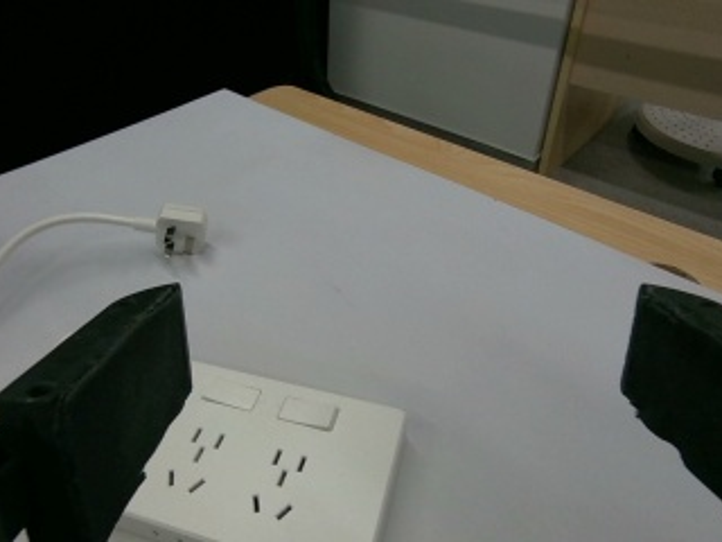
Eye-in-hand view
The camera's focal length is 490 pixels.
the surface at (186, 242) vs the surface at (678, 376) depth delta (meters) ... 0.30
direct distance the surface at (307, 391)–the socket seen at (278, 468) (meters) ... 0.04
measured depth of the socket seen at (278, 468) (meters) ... 0.23
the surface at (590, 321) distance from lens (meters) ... 0.32
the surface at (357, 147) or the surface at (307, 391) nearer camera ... surface at (307, 391)
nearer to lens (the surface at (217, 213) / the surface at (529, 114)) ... surface at (217, 213)
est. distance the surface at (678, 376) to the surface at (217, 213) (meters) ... 0.40
